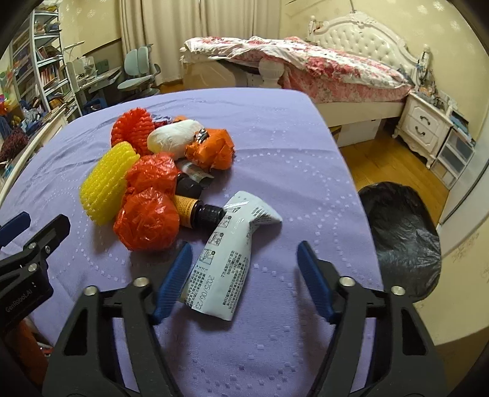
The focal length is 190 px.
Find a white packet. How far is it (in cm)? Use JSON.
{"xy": [213, 288], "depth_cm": 10.1}
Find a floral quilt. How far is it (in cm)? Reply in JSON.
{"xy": [328, 75], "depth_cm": 65.9}
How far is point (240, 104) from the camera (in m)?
0.312
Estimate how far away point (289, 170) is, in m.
0.193
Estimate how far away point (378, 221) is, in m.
0.366
